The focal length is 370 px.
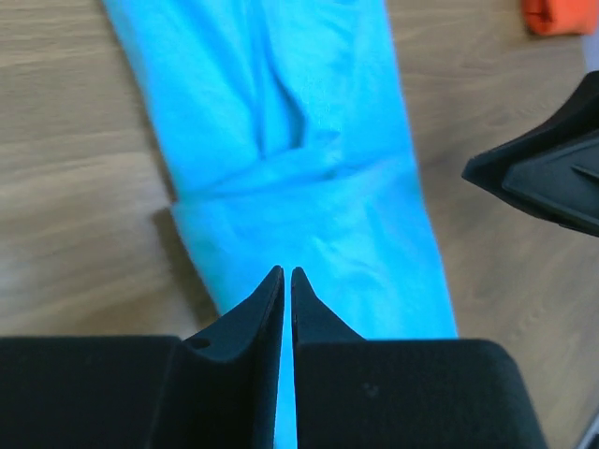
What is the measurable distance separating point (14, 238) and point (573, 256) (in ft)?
1.800

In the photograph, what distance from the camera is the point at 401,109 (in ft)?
0.906

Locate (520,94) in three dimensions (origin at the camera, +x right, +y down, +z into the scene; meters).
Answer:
(0.236, -0.145, 0.390)

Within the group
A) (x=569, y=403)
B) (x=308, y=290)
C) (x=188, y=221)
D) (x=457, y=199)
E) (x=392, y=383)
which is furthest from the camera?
(x=569, y=403)

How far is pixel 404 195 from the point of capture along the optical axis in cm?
27.1

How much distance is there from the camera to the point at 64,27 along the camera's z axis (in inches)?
6.31

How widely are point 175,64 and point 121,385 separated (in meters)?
0.181

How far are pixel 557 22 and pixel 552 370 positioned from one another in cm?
38.1

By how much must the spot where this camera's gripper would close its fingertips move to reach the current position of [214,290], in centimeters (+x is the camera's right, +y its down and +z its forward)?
(-3.7, 1.2, 3.2)

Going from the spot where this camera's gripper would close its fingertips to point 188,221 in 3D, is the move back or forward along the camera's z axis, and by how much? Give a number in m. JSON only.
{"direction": "forward", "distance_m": 0.028}

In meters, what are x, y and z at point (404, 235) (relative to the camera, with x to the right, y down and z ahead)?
(0.074, 0.005, 0.264)

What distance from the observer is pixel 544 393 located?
40.1 centimetres

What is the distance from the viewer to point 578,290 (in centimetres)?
46.0

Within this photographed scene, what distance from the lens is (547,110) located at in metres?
0.425

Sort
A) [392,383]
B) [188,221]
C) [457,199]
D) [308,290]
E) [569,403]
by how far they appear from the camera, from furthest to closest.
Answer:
1. [569,403]
2. [457,199]
3. [188,221]
4. [308,290]
5. [392,383]

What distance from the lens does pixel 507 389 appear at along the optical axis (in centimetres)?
3.1

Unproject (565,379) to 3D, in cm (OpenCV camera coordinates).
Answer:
(31.3, 17.9, 43.0)

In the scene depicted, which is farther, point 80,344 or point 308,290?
point 308,290

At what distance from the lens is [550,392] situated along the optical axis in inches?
16.13

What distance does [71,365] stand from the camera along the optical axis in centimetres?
3.2

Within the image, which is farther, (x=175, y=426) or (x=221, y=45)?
(x=221, y=45)

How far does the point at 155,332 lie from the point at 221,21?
160 mm

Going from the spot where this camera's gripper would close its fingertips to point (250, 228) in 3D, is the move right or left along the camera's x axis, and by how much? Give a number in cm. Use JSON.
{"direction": "left", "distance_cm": 2.0}

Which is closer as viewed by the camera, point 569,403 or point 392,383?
point 392,383

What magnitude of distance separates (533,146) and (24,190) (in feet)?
0.865

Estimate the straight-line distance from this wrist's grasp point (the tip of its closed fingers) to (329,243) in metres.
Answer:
0.076

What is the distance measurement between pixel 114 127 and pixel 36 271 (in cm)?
7.2
